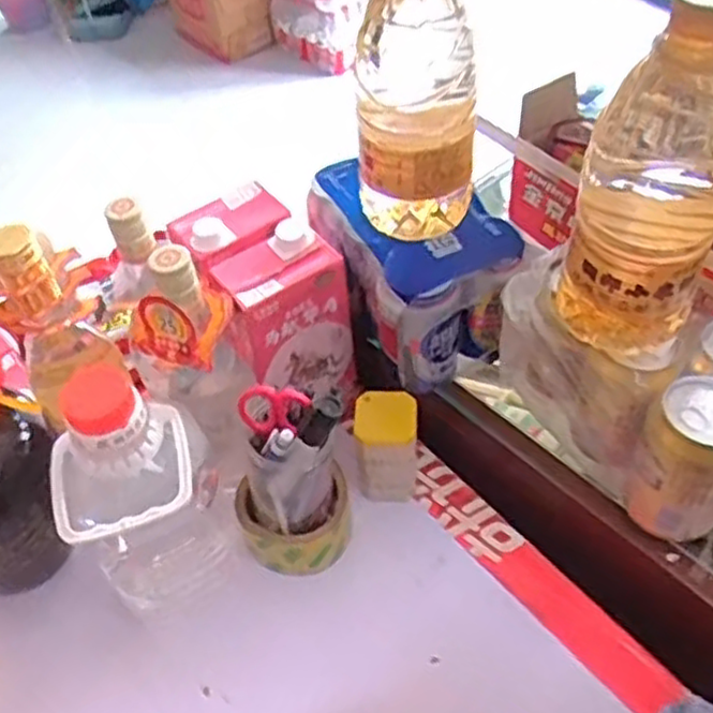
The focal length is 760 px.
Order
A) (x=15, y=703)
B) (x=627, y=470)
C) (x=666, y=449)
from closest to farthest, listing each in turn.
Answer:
(x=666, y=449) → (x=627, y=470) → (x=15, y=703)

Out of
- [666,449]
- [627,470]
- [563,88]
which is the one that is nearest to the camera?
[666,449]

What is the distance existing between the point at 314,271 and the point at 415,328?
9.0 centimetres

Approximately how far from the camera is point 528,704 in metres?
0.566

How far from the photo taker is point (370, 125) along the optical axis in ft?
1.728

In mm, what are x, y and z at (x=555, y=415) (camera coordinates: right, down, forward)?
(154, 45, 593)

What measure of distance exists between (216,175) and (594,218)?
1.267m

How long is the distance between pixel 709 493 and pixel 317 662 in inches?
12.26

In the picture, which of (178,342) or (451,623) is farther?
(451,623)

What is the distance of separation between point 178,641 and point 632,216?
0.453 metres

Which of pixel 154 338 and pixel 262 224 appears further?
pixel 262 224

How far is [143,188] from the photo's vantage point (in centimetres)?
178.5

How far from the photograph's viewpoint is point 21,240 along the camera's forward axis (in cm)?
51.9

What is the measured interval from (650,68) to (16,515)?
1.655 feet

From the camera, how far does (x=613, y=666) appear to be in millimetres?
575

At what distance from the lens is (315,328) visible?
2.072 feet

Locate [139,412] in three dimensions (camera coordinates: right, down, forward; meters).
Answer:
(-0.138, 0.035, 0.490)

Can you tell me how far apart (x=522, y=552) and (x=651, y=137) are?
0.358 m

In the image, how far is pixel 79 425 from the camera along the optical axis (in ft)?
1.545

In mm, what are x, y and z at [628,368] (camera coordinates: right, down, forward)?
(180, 8, 507)

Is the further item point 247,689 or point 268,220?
point 268,220

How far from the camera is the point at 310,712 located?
57.7cm

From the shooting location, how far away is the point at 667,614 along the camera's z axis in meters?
0.554
